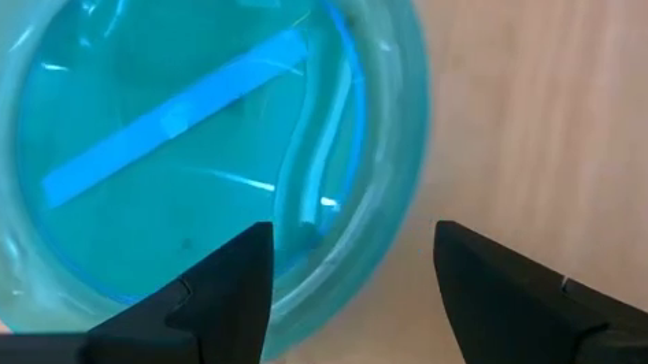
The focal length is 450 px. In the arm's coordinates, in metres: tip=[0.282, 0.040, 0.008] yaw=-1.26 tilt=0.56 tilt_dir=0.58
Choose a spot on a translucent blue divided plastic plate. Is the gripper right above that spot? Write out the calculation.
Translucent blue divided plastic plate: at (180, 126)
Where the gripper would land: (355, 249)
Offset right in the image ≈ -0.052 m
Offset up in the image ≈ 0.037 m
Image right, in the arm's axes = (cos(yaw), sin(yaw)) = (cos(-1.26), sin(-1.26)) = (0.306, -0.952)
Image up, in the arm's axes = (-sin(yaw), cos(yaw)) = (0.952, 0.306)
Move = offset right * image right + offset up * image up = -0.052 * (0.306, -0.952) + 0.037 * (0.952, 0.306) = (0.019, 0.061) m
New position = tip + move = (0.282, 0.040) + (0.019, 0.061) = (0.301, 0.101) m
Length of the move = sqrt(0.019^2 + 0.061^2) = 0.064 m
Lined up (within 0.02 m)? 0.064 >= 0.02, so no
